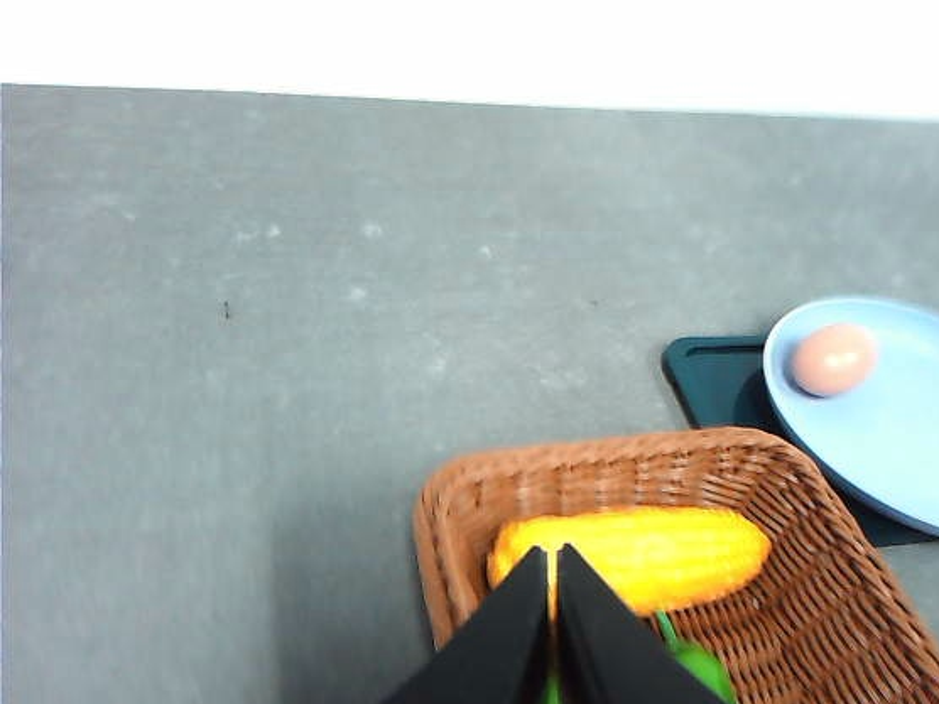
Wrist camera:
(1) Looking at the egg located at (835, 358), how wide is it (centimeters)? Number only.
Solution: 5.6
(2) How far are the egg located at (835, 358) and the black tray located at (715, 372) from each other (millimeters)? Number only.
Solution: 76
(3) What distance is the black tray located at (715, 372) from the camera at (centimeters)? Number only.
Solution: 51.4
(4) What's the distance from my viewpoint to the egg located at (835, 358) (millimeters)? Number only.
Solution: 487
